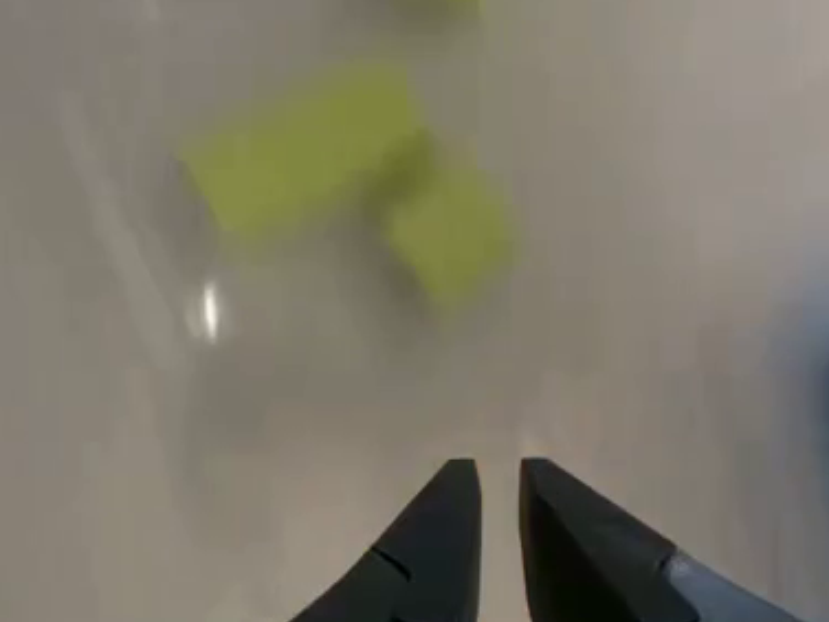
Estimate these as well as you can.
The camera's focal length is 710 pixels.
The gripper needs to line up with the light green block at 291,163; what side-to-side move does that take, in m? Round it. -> 0.05 m left
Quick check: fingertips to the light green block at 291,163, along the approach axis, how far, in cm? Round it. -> Approximately 9 cm
